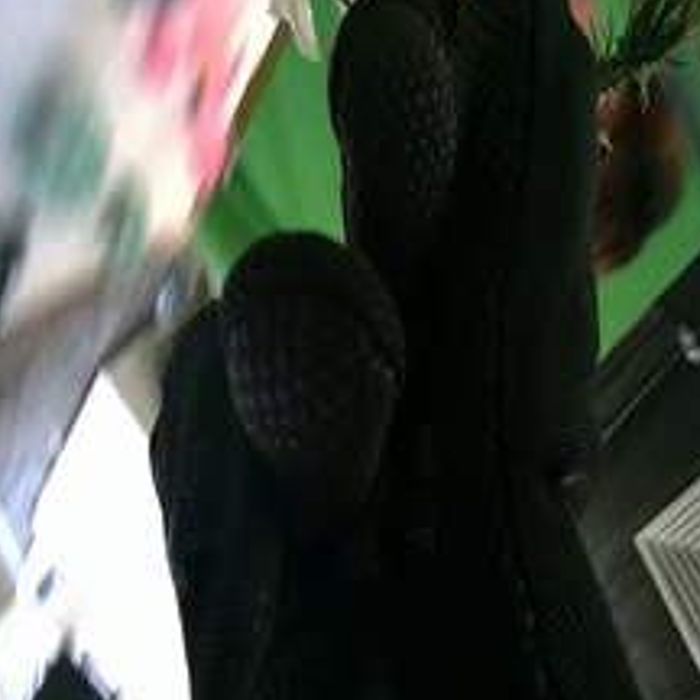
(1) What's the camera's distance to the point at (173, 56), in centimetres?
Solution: 26.6 cm
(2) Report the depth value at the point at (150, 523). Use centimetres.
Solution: 255.4 cm
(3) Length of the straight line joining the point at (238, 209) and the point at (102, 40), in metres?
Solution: 1.190 m
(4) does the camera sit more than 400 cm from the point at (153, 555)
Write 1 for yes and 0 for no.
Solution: 0
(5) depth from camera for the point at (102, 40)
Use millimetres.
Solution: 205 mm
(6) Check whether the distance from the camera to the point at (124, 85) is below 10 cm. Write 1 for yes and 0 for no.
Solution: 0
